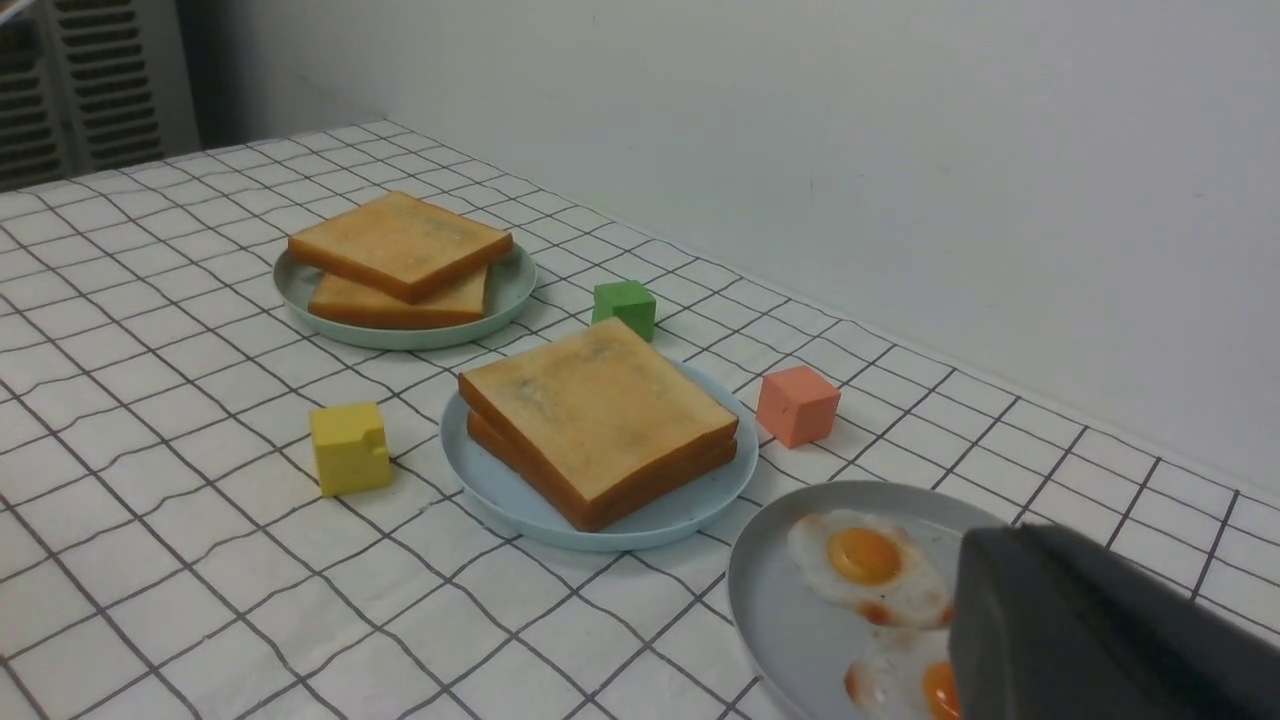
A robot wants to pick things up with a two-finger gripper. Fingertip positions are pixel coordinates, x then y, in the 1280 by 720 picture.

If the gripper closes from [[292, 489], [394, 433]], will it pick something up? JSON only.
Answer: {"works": true}

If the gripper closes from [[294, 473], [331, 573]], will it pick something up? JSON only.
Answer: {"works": false, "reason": "slips"}

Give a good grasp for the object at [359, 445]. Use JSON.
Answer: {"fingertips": [[295, 471], [404, 452]]}

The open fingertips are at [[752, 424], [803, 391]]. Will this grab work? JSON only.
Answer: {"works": true}

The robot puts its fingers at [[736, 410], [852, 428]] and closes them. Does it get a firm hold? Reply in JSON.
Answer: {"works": true}

